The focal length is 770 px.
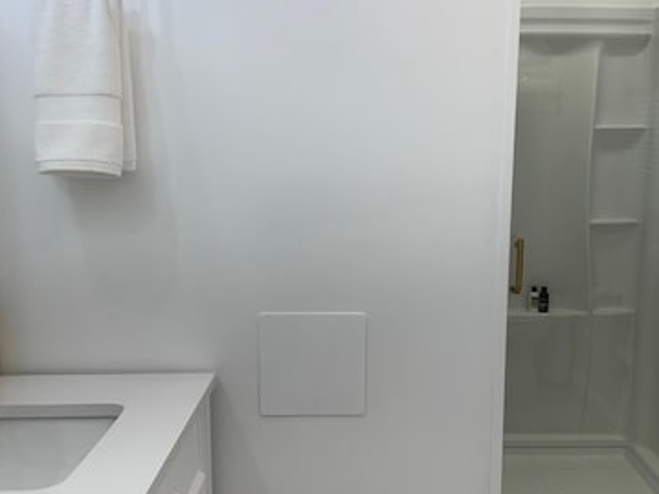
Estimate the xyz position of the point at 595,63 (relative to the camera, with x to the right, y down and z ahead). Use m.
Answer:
(1.08, -0.74, 3.08)

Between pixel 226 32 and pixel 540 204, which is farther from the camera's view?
pixel 540 204

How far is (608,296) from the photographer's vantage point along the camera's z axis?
10.6 feet

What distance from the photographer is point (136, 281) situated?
1766 millimetres

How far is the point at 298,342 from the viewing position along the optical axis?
177cm

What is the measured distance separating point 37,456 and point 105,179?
0.59 metres

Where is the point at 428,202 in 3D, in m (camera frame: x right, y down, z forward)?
(0.22, -0.10, 1.72)

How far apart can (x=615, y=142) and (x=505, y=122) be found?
65.1 inches

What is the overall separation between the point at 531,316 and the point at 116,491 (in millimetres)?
2475

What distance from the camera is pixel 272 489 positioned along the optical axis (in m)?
1.82

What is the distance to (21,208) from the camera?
1747mm

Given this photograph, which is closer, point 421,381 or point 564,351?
point 421,381

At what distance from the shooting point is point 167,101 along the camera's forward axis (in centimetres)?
171

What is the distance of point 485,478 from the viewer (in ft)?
5.86

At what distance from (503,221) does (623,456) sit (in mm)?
2008

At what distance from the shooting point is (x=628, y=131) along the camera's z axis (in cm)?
308

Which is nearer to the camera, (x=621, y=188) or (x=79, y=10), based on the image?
(x=79, y=10)

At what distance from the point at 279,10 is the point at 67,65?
44 centimetres

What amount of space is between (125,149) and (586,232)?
217 cm

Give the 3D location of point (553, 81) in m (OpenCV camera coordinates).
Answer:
(0.92, -0.68, 3.14)

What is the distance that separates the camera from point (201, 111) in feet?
5.62
